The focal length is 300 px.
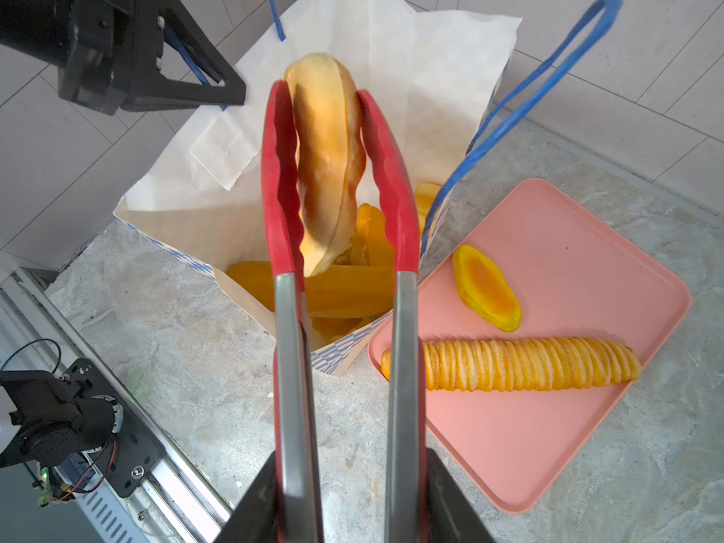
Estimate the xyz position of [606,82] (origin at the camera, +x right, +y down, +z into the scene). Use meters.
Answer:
(0.342, -0.247, 0.454)

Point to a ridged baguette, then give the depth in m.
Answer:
(520,371), 0.380 m

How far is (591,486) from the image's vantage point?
14.33 inches

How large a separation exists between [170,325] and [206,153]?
13.03 inches

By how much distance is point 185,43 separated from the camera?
0.669 feet

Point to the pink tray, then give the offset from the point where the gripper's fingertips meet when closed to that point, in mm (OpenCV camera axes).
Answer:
[567,447], offset (258, 149, 284)

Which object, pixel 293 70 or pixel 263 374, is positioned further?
pixel 263 374

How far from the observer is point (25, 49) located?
0.519ft

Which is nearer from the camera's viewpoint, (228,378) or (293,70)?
(293,70)

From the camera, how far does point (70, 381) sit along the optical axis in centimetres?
43.2

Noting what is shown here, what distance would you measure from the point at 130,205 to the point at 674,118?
2.103 feet

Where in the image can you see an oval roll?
(487,288)

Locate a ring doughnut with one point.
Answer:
[327, 155]

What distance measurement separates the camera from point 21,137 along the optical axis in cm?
42.9

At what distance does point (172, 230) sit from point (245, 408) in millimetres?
279

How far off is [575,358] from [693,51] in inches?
14.21

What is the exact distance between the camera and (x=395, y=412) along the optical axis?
7.7cm

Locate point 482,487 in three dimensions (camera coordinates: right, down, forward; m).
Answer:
(0.146, 0.246, 0.363)

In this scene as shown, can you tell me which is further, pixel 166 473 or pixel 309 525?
pixel 166 473

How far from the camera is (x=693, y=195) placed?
0.483 m

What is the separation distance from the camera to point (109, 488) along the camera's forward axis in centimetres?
38.7
